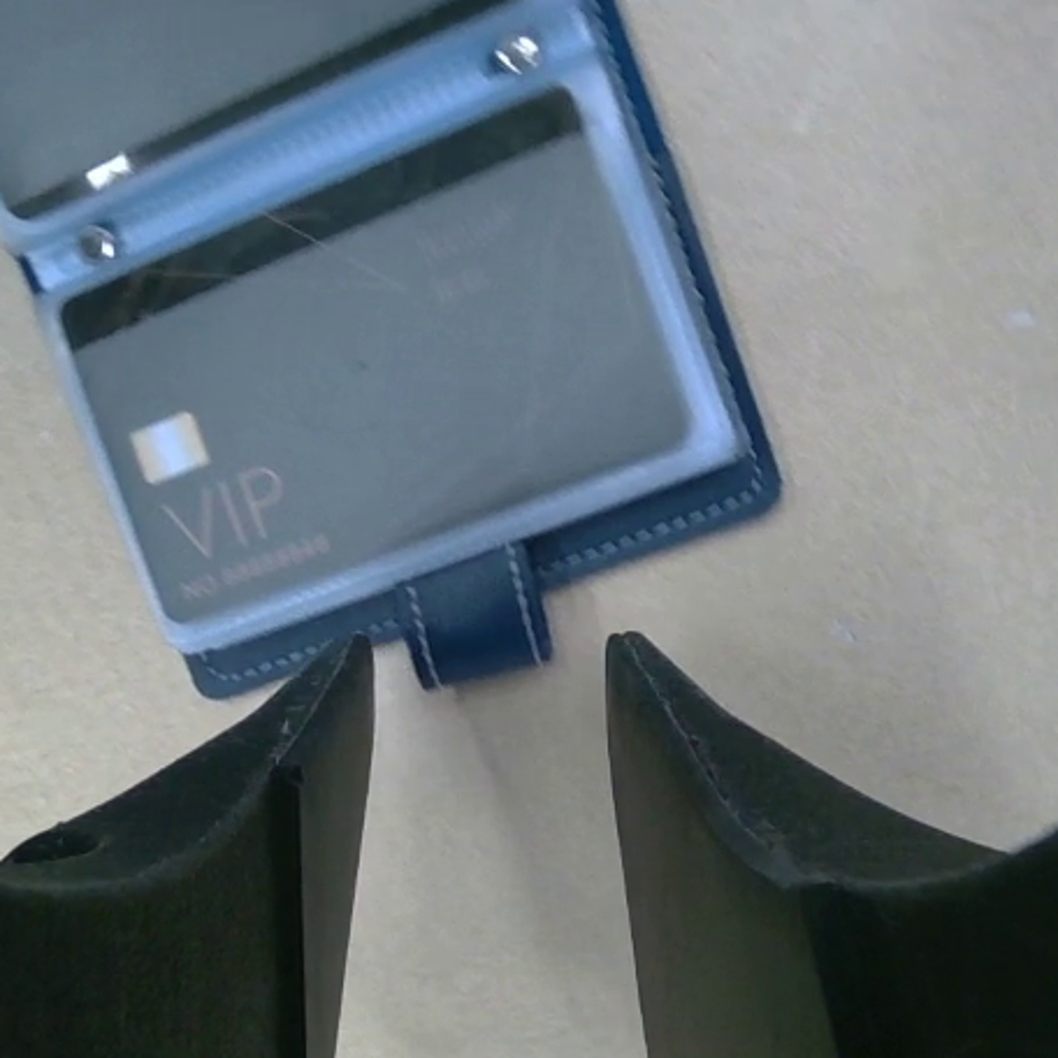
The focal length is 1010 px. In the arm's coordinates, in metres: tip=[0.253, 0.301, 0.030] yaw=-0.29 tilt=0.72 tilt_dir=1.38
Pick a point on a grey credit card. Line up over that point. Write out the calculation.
Grey credit card: at (379, 370)
Spot straight below the gripper: (491, 635)
Offset right in the image ≈ -0.017 m
Offset up in the image ≈ 0.041 m
Image right, in the arm's axes = (cos(yaw), sin(yaw)) = (cos(-0.29), sin(-0.29)) = (0.958, -0.286)
Image up, in the arm's axes = (-sin(yaw), cos(yaw)) = (0.286, 0.958)
Move = offset right × image right + offset up × image up = -0.017 × (0.958, -0.286) + 0.041 × (0.286, 0.958) = (-0.005, 0.044) m
New position = tip + move = (0.253, 0.301) + (-0.005, 0.044) = (0.248, 0.345) m
Distance to move = √((-0.005)² + 0.044²) = 0.044 m
Lined up already (within 0.02 m)? 0.044 ≥ 0.02, so no
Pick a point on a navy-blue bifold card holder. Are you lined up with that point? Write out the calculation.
Navy-blue bifold card holder: at (323, 182)
Spot straight below the gripper: (491, 635)
Offset right in the image ≈ -0.025 m
Offset up in the image ≈ 0.068 m
Image right, in the arm's axes = (cos(yaw), sin(yaw)) = (cos(-0.29), sin(-0.29)) = (0.958, -0.286)
Image up, in the arm's axes = (-sin(yaw), cos(yaw)) = (0.286, 0.958)
Move = offset right × image right + offset up × image up = -0.025 × (0.958, -0.286) + 0.068 × (0.286, 0.958) = (-0.005, 0.072) m
New position = tip + move = (0.253, 0.301) + (-0.005, 0.072) = (0.248, 0.373) m
Distance to move = √((-0.005)² + 0.072²) = 0.072 m
Lined up (within 0.02 m)? 0.072 ≥ 0.02, so no
